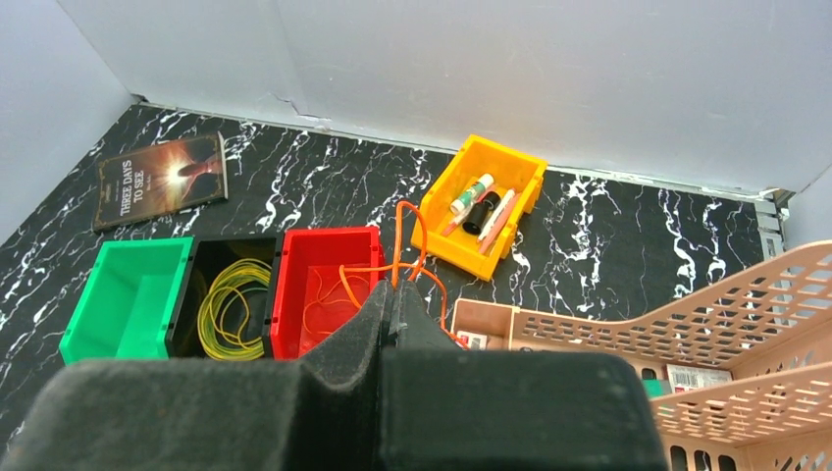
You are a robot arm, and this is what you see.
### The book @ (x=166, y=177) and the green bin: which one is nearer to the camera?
The green bin

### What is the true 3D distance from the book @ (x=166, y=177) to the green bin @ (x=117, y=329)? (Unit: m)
0.27 m

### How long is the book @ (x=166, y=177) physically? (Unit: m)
0.21 m

